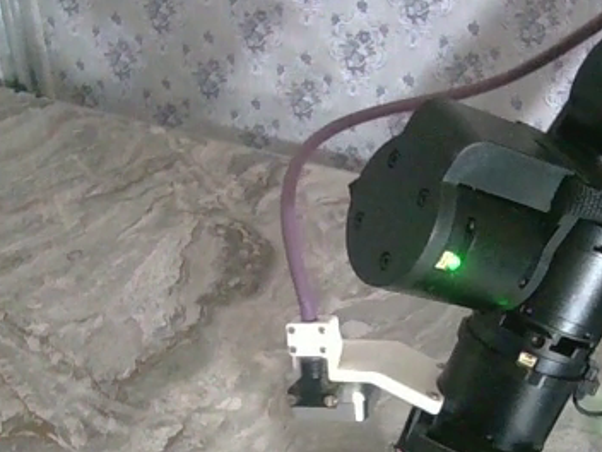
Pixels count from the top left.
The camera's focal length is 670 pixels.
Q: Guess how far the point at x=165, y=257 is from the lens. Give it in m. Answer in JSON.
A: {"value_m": 0.568}
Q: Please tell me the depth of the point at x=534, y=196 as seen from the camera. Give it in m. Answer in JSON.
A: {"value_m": 0.231}
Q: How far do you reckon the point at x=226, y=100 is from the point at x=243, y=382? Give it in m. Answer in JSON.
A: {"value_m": 0.449}
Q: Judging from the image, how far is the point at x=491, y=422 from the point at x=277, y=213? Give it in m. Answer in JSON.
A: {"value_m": 0.388}
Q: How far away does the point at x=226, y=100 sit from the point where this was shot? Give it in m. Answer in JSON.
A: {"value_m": 0.820}
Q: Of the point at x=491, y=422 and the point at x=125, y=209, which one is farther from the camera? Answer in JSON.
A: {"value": "point at x=125, y=209"}
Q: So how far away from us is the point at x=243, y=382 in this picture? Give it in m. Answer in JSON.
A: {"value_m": 0.451}
